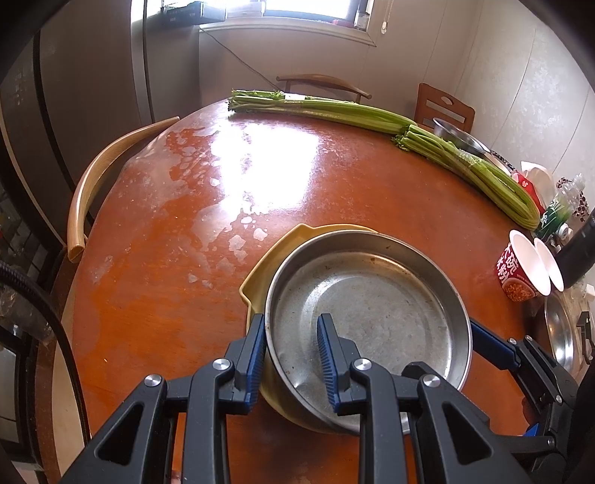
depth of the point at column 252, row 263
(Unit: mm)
The point at column 252, row 263 sits about 193 millimeters away.
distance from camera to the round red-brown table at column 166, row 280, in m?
Somewhere near 0.169 meters.
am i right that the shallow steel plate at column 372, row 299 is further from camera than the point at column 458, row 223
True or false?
false
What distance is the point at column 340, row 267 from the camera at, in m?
Depth: 0.161 meters.
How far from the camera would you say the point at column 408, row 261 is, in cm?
It's about 16.4 centimeters away.
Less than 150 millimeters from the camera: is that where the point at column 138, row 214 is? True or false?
false
